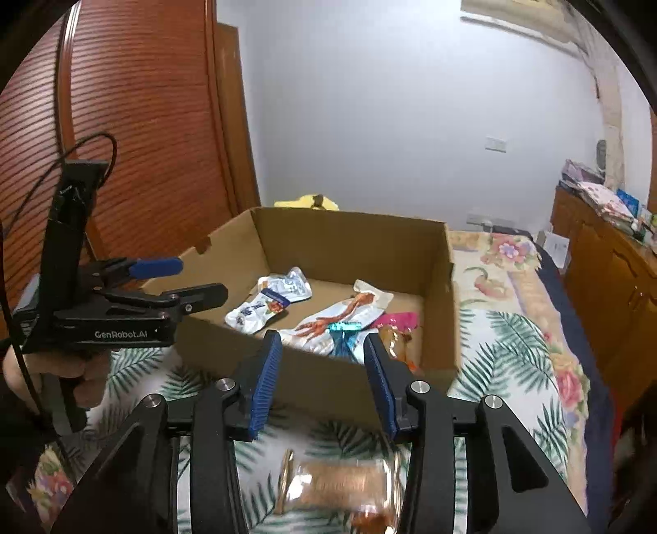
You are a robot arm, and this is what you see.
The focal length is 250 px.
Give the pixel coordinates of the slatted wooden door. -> <135, 135>
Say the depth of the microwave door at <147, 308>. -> not in this picture
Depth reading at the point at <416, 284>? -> 366 millimeters
